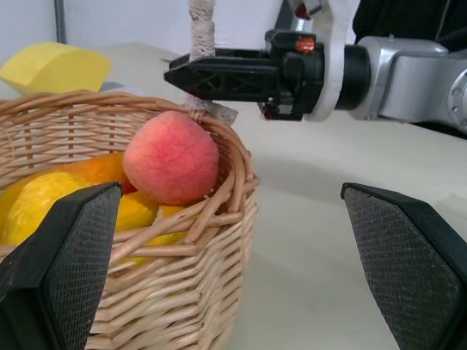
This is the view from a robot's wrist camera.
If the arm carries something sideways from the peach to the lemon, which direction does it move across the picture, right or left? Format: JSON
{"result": "left"}
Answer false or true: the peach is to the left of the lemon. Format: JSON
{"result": "false"}
